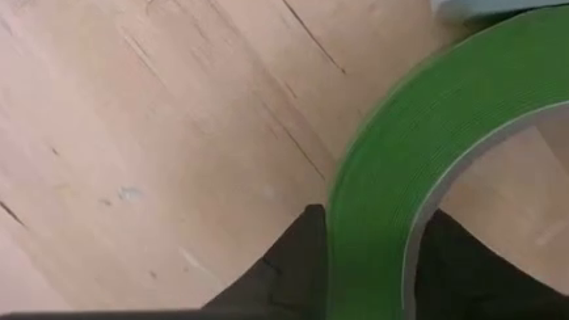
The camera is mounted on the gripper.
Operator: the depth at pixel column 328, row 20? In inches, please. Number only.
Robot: 4
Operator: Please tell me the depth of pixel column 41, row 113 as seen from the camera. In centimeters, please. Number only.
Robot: 12
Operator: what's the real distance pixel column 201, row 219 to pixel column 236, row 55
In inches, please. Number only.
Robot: 2
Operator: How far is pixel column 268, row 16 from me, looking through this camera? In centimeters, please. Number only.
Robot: 11
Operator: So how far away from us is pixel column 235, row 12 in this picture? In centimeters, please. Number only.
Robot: 11
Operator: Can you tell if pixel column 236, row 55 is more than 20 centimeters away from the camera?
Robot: No.
